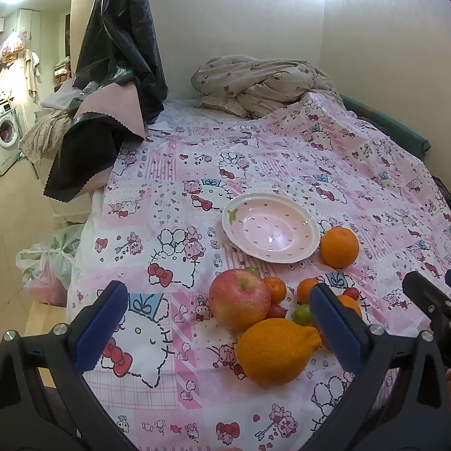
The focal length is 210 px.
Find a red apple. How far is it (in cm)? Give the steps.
Location: (238, 295)
Edge pixels: (212, 313), (265, 283)
Size in the image = √((265 − 212)² + (313 − 283)²) = 61 px
Actual size ≈ 7.8 cm
Distance = focal length × actual size / size in the image = 210 × 7.8 / 61 = 26.9 cm
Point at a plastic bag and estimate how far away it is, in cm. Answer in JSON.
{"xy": [45, 263], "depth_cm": 56.1}
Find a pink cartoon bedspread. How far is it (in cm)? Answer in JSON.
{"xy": [169, 378], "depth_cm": 20.3}
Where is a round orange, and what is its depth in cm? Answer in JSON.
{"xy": [338, 243], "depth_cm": 34.3}
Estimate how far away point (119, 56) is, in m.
0.708
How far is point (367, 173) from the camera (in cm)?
64.4
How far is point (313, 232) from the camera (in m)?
0.407
